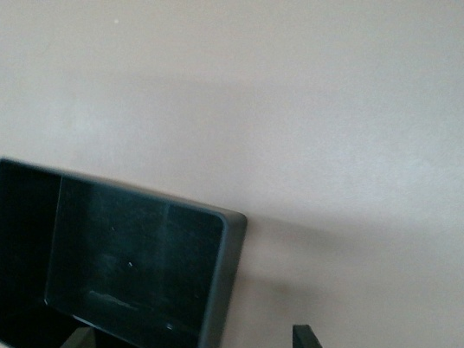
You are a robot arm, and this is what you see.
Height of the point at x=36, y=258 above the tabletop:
27 millimetres.
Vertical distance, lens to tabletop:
390 millimetres.
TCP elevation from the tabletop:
246 millimetres.
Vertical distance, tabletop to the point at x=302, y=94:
0 millimetres.
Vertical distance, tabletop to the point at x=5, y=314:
66 millimetres.
